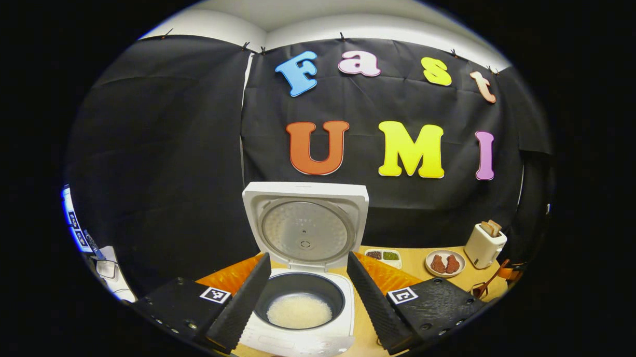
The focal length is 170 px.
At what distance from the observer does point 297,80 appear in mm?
732

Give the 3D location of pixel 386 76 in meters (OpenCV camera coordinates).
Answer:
(0.341, -0.585, 0.631)

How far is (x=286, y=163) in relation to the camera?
0.80m

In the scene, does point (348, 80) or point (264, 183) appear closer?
point (264, 183)

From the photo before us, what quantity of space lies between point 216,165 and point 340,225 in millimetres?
722

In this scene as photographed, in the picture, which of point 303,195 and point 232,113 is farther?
point 232,113

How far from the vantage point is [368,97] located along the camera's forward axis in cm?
68.3

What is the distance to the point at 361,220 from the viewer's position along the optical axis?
26.8 centimetres

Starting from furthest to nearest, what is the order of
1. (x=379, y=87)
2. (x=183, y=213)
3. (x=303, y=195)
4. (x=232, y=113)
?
1. (x=232, y=113)
2. (x=379, y=87)
3. (x=183, y=213)
4. (x=303, y=195)

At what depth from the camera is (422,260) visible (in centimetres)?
47.8

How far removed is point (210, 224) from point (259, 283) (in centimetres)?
80.2

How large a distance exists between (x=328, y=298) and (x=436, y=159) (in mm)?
762

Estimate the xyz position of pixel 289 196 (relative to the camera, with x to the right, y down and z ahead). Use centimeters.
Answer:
(-4.7, 3.3, 27.3)

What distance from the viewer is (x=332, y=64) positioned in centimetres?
68.6

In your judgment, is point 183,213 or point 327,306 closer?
point 327,306

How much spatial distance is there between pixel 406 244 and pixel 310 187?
28.66 inches

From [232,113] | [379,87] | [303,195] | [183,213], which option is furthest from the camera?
[232,113]

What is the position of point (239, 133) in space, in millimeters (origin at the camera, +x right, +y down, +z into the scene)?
(-429, -285, 807)

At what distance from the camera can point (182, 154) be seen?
0.56m

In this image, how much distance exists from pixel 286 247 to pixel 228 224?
25.18 inches

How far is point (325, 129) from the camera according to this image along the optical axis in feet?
2.44

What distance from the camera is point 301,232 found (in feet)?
0.98

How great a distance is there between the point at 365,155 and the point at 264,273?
0.70 metres
